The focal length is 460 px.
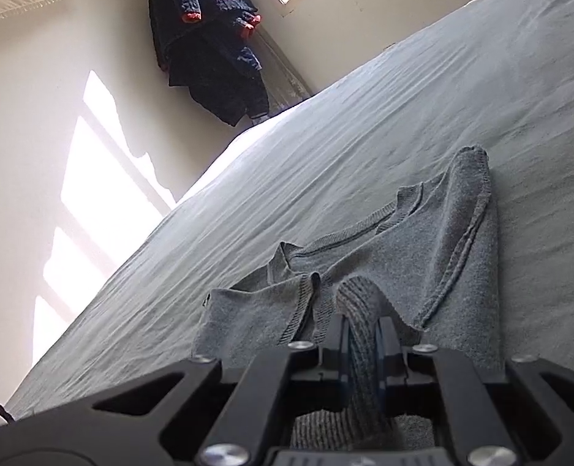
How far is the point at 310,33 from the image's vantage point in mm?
2546

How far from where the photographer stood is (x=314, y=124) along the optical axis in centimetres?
112.0

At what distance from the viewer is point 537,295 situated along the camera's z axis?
204 millimetres

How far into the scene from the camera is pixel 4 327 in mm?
1516

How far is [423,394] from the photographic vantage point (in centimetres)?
8.9

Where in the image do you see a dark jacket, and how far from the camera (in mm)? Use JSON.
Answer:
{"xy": [203, 35], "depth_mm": 2362}

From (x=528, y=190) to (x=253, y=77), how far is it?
2.390 metres

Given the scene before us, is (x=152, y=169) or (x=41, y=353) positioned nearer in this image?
(x=41, y=353)

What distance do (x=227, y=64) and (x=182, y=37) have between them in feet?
1.050

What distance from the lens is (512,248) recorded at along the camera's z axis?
9.76 inches

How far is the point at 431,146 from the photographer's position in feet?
1.538

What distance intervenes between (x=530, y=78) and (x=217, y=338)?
1.383 ft

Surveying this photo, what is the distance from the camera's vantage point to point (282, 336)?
345mm

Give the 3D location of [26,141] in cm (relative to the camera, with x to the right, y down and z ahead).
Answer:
(-121.1, -39.6, 179.9)

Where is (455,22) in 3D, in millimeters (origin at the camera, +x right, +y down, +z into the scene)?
(428, -556, 1035)

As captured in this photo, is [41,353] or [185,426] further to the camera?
[41,353]

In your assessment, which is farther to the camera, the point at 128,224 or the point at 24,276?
the point at 128,224

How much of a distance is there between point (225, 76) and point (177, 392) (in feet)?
8.399
